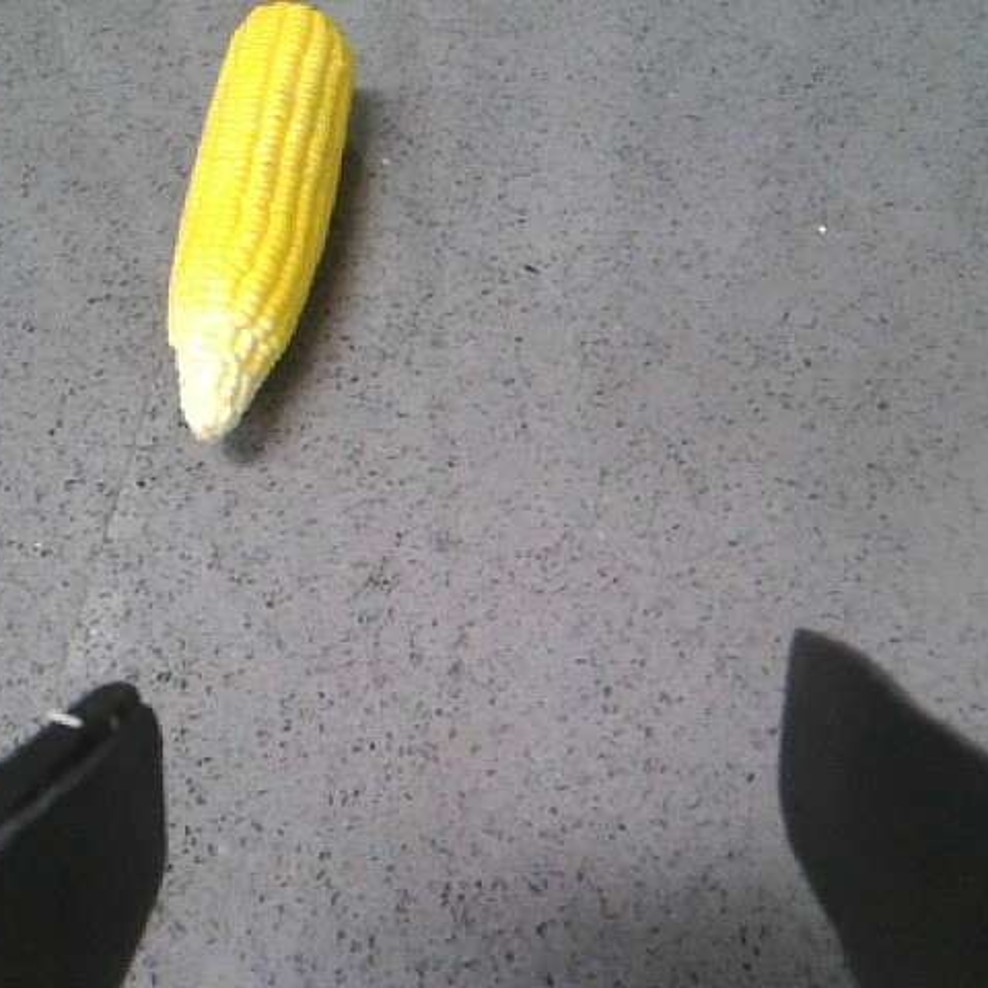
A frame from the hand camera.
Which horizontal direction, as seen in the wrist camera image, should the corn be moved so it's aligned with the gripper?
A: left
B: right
B
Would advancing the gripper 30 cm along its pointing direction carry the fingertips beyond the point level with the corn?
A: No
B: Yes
B
